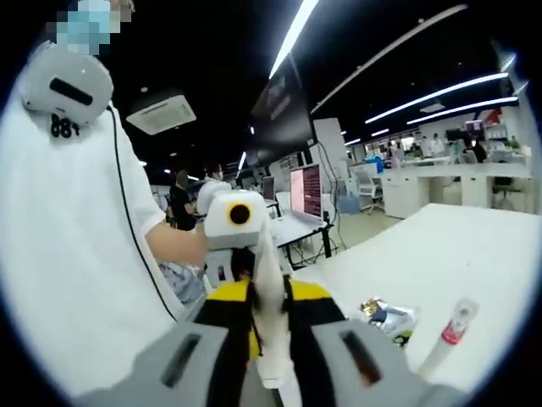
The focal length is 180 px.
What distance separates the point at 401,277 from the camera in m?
0.38

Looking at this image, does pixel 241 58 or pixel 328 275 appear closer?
pixel 328 275

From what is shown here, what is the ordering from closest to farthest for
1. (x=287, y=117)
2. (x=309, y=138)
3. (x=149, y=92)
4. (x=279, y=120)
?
(x=309, y=138)
(x=287, y=117)
(x=279, y=120)
(x=149, y=92)

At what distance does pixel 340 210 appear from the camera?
365.3cm

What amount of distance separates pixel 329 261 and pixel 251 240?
1.765 ft

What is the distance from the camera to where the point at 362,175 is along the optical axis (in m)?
3.23

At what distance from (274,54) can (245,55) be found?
0.40 metres

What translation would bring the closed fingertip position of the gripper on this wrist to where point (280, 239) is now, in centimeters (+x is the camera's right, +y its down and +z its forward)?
(3.2, 8.6, 54.8)

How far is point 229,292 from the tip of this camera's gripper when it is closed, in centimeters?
4.9

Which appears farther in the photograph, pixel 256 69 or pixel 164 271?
pixel 256 69

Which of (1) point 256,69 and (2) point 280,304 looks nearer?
(2) point 280,304

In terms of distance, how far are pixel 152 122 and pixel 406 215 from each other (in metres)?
4.29

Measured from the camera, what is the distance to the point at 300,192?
86.1 centimetres

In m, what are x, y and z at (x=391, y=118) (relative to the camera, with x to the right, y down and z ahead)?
(3.742, -2.591, 4.033)

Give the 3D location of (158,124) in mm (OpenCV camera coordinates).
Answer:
(-1824, -1293, 2298)

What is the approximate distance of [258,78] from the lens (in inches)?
88.97

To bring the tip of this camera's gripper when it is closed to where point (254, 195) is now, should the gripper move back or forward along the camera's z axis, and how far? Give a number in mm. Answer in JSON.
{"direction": "forward", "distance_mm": 64}

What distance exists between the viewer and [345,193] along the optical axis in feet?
12.39

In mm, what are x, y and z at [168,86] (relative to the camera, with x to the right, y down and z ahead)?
(-1408, -1607, 1771)

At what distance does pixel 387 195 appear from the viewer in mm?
2538

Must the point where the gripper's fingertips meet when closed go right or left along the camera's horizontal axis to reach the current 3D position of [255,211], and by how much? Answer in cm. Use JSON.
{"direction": "left", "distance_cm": 2.7}

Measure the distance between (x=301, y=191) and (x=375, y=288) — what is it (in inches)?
21.79

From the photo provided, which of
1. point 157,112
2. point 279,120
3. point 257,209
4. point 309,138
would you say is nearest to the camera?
point 257,209

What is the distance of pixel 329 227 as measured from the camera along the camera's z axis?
0.69 metres

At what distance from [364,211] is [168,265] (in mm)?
3593

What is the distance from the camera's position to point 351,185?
3.51 meters

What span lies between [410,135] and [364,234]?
396.3cm
